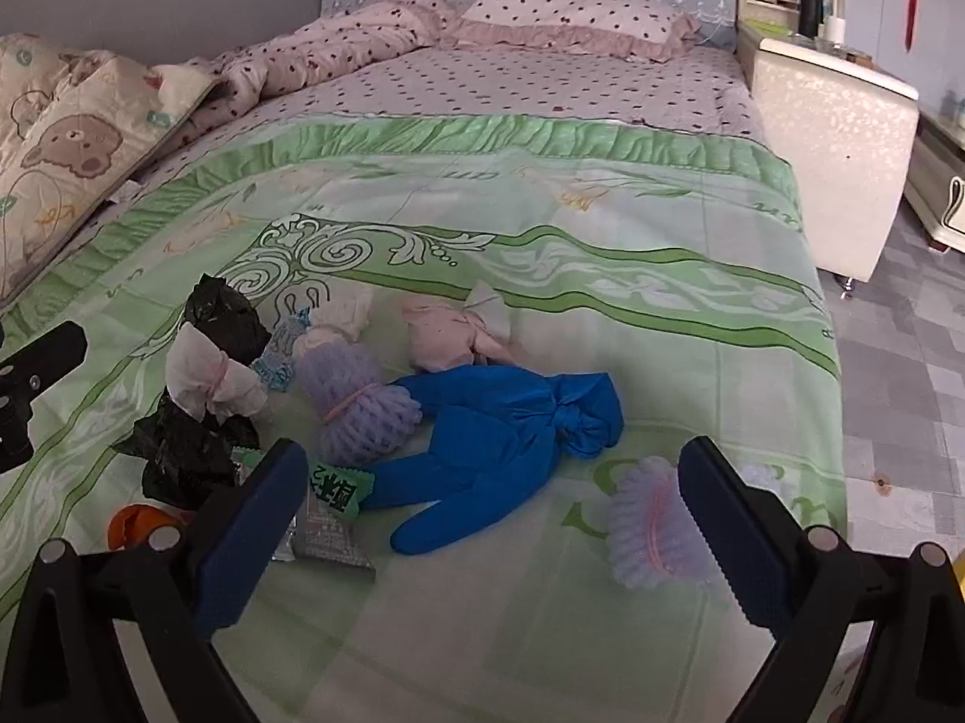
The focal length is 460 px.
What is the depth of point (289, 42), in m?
1.410
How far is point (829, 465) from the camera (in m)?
0.207
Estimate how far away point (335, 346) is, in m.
0.236
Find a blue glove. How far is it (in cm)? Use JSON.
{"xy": [502, 423], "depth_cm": 21.8}
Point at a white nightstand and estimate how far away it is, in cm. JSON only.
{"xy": [839, 122], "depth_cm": 78.5}
